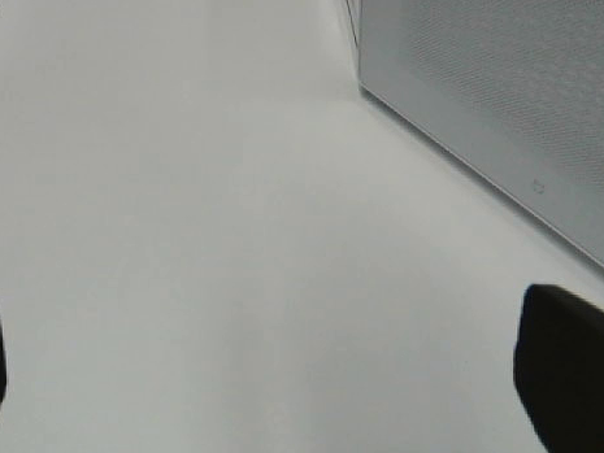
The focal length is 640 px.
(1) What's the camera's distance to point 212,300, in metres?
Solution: I'd say 0.416m.
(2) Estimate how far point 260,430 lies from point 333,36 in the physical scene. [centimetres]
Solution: Close to 36.1cm.
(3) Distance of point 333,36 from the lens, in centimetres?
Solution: Close to 58.0cm.
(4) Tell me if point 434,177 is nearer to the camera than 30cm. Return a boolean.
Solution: False
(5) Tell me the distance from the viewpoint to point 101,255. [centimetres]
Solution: That's 44.2cm.
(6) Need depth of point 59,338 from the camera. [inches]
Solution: I'd estimate 15.9in.
